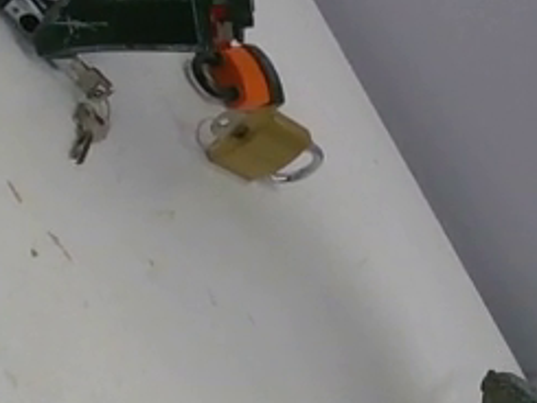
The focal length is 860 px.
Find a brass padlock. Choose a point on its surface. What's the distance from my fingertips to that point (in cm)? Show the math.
Where the fingertips would meet: at (223, 393), depth ≈ 14.9 cm
Brass padlock: at (261, 143), depth ≈ 48.7 cm
Forward = object depth - fingertip depth = 48.7 - 14.9 = 33.8 cm
Right of the fingertips ≈ 2.2 cm
Down from the fingertips ≈ -10.0 cm
Total distance = sqrt(forward^2 + right^2 + down^2) = sqrt(33.8^2 + 2.2^2 + (-10.0)^2) = 35.3 cm
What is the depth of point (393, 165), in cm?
74.5
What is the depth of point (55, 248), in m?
0.357
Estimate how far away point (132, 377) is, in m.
0.358
